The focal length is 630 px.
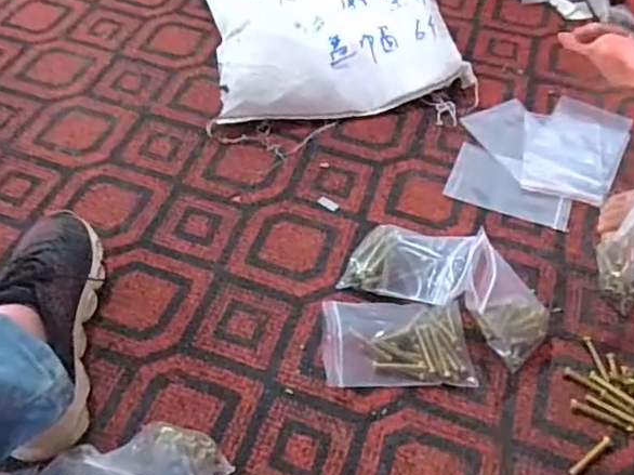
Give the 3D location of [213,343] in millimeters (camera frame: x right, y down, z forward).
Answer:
(-105, 108, 646)

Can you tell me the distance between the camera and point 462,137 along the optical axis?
0.838 metres

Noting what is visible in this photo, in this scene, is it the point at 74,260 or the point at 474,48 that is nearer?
the point at 74,260

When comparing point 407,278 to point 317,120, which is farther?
point 317,120

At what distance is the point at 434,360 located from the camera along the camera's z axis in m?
0.625

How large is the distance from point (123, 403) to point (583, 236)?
538 mm

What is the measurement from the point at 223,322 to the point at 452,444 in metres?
0.258

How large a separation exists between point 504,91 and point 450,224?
0.264 metres

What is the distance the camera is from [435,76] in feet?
2.852

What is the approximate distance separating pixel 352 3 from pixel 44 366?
0.620 meters

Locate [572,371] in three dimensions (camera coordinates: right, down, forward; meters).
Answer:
(0.256, 0.134, 0.629)

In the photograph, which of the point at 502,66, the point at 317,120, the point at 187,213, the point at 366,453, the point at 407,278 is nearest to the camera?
the point at 366,453

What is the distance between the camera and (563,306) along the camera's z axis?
0.684 m

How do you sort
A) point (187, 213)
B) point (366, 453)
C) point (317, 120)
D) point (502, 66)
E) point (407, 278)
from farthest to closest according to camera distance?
point (502, 66) > point (317, 120) > point (187, 213) > point (407, 278) > point (366, 453)

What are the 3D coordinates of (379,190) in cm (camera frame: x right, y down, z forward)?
(7.6, -5.7, 77.6)

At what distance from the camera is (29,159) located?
31.20 inches

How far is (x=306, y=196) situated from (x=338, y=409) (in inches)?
11.05

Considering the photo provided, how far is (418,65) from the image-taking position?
85.9cm

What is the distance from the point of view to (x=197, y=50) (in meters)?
0.944

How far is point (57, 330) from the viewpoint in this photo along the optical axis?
556mm

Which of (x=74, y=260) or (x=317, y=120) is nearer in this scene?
(x=74, y=260)

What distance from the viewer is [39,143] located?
0.812m

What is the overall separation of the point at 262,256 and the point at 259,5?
39.7 centimetres
